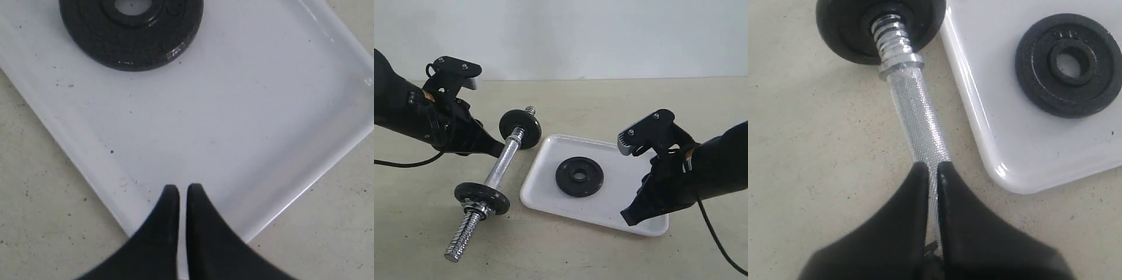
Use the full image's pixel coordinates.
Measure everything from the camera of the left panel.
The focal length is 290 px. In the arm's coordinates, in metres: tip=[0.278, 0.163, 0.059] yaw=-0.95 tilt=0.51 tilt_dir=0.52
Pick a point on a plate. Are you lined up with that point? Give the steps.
Plate: pixel (131, 32)
Where the gripper would land: (177, 190)
Error right in the picture ≈ -0.031 m
Error up in the picture ≈ 0.100 m
Picture right, in the arm's axes = (cos(yaw), sin(yaw)) = (cos(-0.95), sin(-0.95)) = (0.582, -0.813)
Picture up, in the arm's axes = (-sin(yaw), cos(yaw)) = (0.813, 0.582)
Move = error right × picture right + error up × picture up = -0.031 × (0.582, -0.813) + 0.100 × (0.813, 0.582) = (0.063, 0.083) m
New position = tip + move = (0.278, 0.163) + (0.063, 0.083) = (0.341, 0.246) m
Distance to move = √(0.063² + 0.083²) = 0.104 m
Lined up (within 0.02 m)? 0.104 ≥ 0.02, so no
